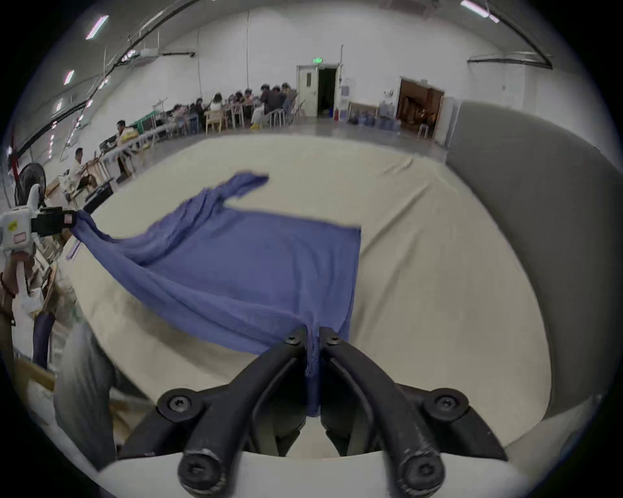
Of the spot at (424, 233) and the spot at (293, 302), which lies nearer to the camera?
the spot at (293, 302)
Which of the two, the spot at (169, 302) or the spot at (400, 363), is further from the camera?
the spot at (400, 363)
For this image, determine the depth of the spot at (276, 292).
11.0 in
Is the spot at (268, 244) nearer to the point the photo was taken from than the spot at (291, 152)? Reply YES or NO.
YES
